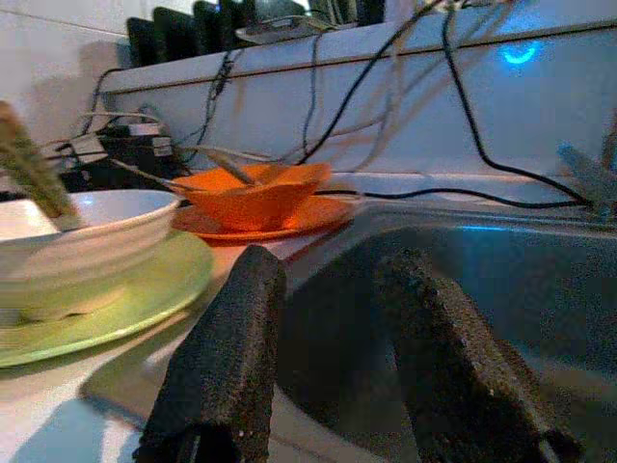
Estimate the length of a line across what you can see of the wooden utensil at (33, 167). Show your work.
Actual span: about 1.7 cm
Edge pixels: (13, 181), (45, 160)
Span in the image = sqrt((45 - 13)^2 + (181 - 160)^2) = 38 px
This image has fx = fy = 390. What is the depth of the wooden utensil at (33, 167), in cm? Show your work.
Distance = focal length * actual span / span in the image = 390 * 1.7 / 38 = 17.4 cm
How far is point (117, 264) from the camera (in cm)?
23.3
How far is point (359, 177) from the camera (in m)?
0.567
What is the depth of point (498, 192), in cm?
47.7
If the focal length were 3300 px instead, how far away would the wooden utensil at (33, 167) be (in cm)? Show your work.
Distance = focal length * actual span / span in the image = 3300 * 1.7 / 38 = 147.6 cm
